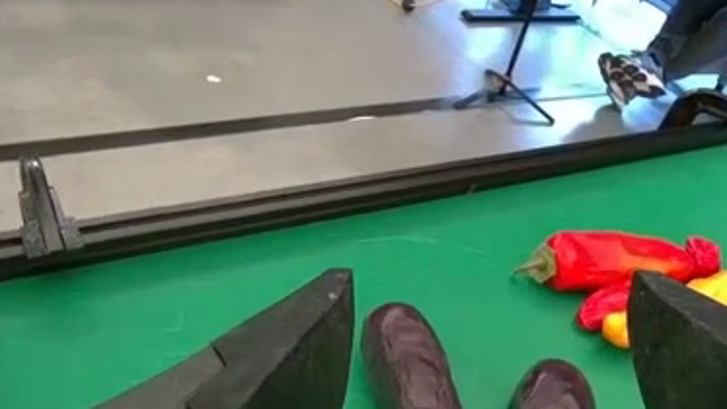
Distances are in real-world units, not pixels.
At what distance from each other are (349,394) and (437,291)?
0.09 m

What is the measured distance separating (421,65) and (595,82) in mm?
721

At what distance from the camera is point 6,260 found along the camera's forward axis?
0.34 meters

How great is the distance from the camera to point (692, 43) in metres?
2.17

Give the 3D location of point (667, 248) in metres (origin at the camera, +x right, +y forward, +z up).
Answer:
(0.204, 0.406, -0.030)

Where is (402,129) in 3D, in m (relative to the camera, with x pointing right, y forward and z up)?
(0.121, 1.915, 0.228)

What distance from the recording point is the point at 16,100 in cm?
174.5

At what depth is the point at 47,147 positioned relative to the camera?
1.62 meters

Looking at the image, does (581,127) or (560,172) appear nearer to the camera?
(560,172)

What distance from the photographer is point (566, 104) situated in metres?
2.24

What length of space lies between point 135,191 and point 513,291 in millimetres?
1312

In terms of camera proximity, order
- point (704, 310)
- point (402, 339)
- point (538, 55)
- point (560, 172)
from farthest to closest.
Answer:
point (538, 55) → point (560, 172) → point (402, 339) → point (704, 310)

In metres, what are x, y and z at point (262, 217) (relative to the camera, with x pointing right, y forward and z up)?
(-0.062, 0.398, -0.008)

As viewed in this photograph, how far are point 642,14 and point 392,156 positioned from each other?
6.653 ft

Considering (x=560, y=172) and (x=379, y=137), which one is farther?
(x=379, y=137)

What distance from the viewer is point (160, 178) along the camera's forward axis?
1.59 m

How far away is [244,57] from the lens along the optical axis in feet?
6.85

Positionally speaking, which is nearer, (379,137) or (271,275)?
(271,275)

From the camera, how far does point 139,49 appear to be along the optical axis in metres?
2.03

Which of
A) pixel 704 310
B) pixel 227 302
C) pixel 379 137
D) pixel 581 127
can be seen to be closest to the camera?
pixel 704 310

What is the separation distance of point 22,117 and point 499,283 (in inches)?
64.16

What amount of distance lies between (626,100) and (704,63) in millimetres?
318

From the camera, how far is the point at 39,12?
2105 mm
